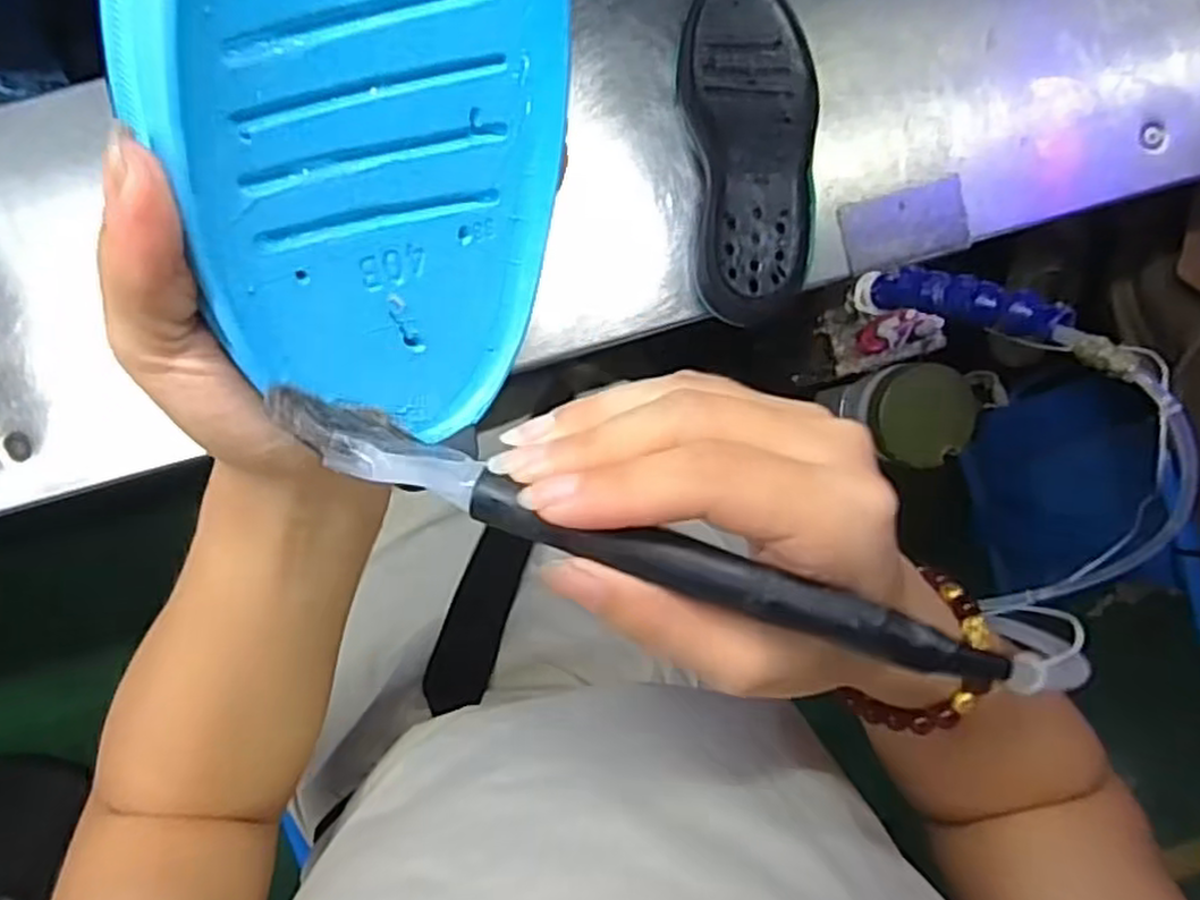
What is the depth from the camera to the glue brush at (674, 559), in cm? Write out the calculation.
Opposite edges: (287, 430), (1087, 673)
True size across the line of sight ≈ 19.5 cm
Size in the image = √((1087 − 287)² + (673 − 430)²) = 836 px
Focal length ≈ 800 px
Depth = focal length × true size / size in the image = 800 × 19.5 / 836 = 18.7 cm
